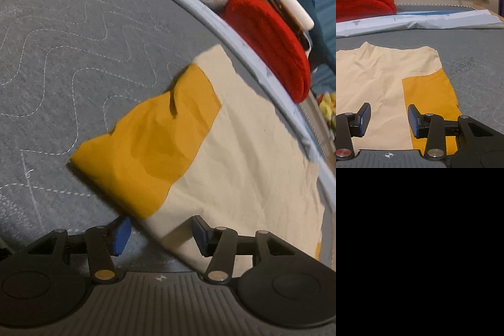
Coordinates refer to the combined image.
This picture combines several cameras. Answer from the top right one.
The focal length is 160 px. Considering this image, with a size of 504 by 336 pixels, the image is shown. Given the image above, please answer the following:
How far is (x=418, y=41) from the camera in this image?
2.376 ft

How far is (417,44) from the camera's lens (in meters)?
0.70

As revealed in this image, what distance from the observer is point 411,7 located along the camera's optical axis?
4.178ft

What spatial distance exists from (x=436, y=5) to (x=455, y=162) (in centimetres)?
155.5

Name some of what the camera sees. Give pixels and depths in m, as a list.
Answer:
- red blanket [353, 5]: 0.852 m
- cream garment [349, 81]: 0.361 m
- pale blue folded sheet [374, 26]: 0.832 m

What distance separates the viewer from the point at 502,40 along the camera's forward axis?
803mm

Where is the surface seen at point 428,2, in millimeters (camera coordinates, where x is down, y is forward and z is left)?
(-786, 1390, -112)

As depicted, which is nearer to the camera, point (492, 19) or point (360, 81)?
point (360, 81)

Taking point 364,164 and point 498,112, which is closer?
point 364,164

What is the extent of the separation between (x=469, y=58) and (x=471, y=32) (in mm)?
333

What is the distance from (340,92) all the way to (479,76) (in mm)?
436

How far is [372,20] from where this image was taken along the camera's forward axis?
2.946 feet

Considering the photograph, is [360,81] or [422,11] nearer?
[360,81]

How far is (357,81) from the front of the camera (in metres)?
0.36

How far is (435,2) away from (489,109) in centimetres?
131.2

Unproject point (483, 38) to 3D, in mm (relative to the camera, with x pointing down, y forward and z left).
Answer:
(-237, 797, -362)

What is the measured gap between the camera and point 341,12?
0.87 metres

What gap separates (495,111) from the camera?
1.308 ft
